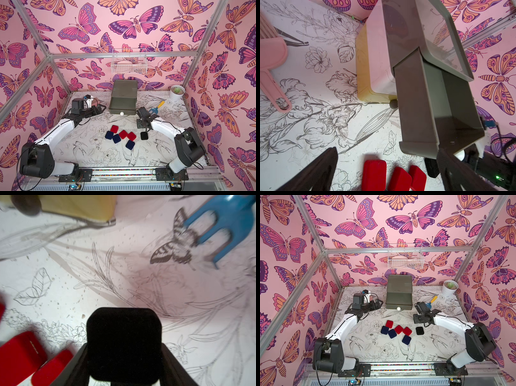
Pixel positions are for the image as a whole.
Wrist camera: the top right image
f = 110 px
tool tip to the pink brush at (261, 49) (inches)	11
